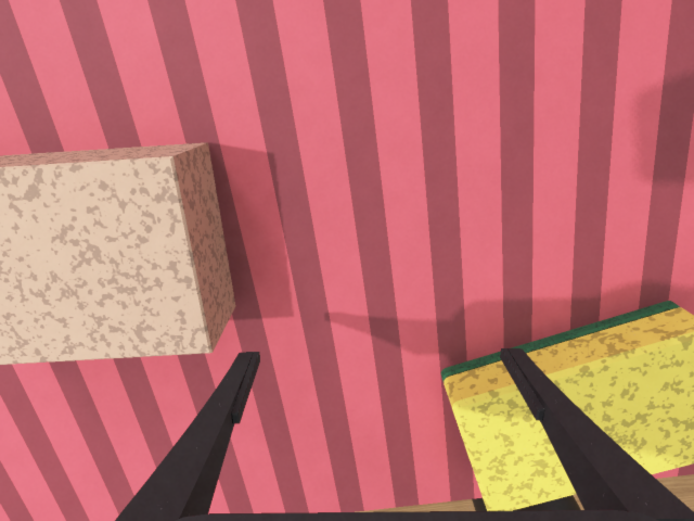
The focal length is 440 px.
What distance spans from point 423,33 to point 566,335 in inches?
5.75

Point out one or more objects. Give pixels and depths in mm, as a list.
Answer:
- sponge (601, 377): 185 mm
- box (111, 254): 150 mm

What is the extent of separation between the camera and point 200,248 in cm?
15.9

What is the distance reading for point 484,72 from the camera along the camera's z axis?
0.550 ft

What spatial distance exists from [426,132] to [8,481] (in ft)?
0.930

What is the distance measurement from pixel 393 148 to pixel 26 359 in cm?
16.2

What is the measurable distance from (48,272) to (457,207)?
0.512 feet

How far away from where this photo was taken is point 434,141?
17.7 cm

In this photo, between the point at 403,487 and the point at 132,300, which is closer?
the point at 132,300

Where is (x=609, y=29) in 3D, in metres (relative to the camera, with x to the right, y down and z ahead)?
(0.097, -0.085, 0.163)

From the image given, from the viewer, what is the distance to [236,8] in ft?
0.522

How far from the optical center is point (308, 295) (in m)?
0.201

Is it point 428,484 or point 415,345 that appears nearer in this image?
point 415,345

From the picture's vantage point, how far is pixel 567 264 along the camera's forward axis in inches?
7.73

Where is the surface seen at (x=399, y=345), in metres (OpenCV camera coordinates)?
(0.025, 0.041, 0.211)

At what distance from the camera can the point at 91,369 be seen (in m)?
0.215

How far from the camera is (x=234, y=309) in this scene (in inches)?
8.01

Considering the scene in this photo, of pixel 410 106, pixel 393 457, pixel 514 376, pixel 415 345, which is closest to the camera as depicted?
pixel 514 376
